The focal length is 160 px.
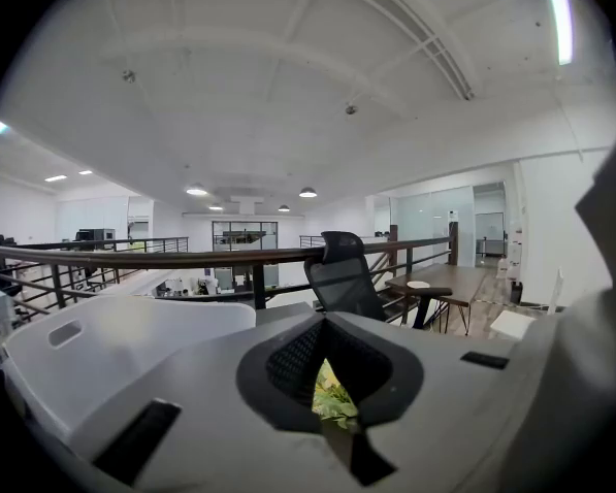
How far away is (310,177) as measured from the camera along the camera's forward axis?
201.44 inches

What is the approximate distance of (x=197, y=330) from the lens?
0.750ft

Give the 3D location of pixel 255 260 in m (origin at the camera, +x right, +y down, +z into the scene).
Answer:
(-0.257, 0.069, 0.744)

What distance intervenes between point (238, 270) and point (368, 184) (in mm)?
6648

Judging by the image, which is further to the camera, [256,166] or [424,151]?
[256,166]

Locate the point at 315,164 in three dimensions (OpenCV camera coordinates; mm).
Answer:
(202, -2489, 4342)

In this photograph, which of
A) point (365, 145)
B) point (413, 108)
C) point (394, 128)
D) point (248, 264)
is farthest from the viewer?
point (365, 145)

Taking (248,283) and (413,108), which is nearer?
(413,108)

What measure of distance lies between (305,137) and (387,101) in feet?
6.377

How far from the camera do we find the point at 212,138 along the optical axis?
2.691 m

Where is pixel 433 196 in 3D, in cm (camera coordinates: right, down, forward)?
(322.1, -125.7, 317.2)

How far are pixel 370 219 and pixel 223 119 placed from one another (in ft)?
13.392

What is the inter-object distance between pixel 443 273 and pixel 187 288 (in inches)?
303.62

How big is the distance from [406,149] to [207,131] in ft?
13.510

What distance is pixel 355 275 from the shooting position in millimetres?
839

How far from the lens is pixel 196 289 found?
19.072 ft

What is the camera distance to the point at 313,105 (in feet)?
7.422

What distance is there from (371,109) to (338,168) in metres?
1.956

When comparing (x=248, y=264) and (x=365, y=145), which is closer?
(x=248, y=264)

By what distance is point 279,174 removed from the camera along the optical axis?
4.787m

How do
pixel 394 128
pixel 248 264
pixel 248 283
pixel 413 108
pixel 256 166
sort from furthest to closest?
pixel 248 283, pixel 256 166, pixel 394 128, pixel 413 108, pixel 248 264

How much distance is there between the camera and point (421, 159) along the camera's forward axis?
2.282 m

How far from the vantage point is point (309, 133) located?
10.025 ft
